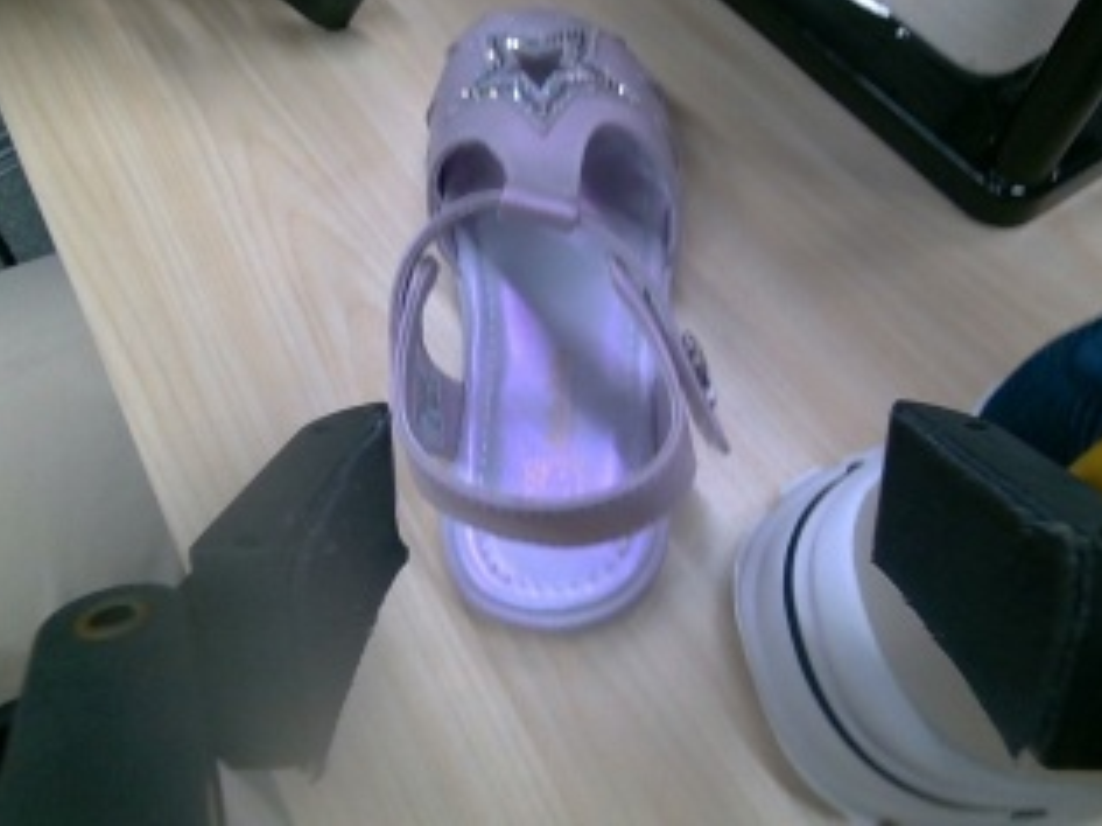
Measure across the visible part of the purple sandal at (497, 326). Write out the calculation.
True size ≈ 5.7 cm
Edges: (394, 346), (666, 296)
Size in the image = √((666 − 394)² + (346 − 296)²) = 277 px
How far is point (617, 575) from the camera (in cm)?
16.9
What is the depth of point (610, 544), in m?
0.171
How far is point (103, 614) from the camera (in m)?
0.068
